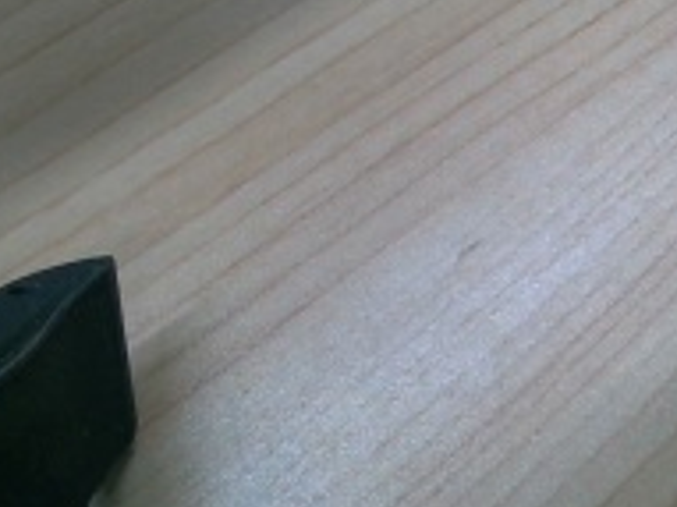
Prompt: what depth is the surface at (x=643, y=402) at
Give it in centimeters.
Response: 12.2

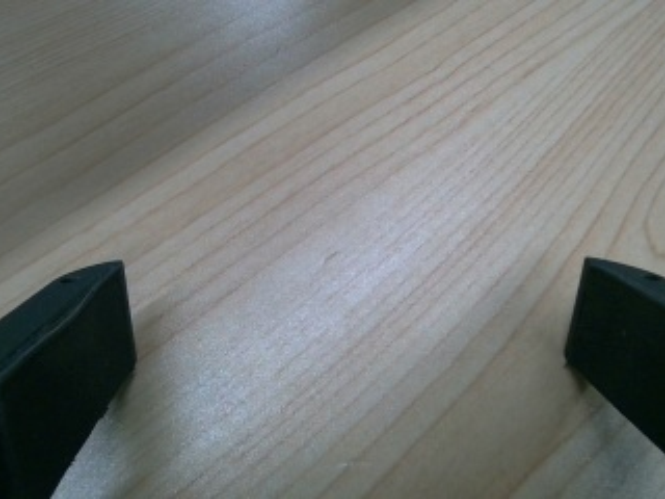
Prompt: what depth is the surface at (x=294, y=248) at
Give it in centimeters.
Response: 14.0

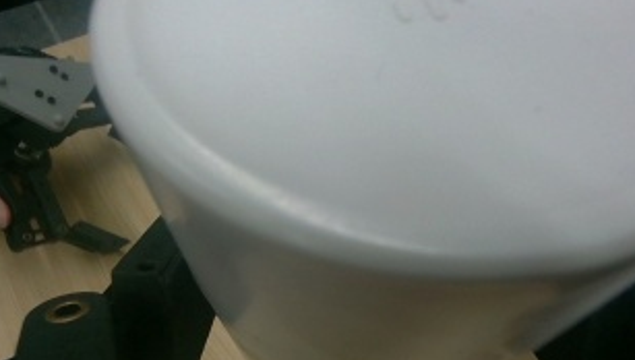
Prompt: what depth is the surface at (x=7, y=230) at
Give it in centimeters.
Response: 30.5

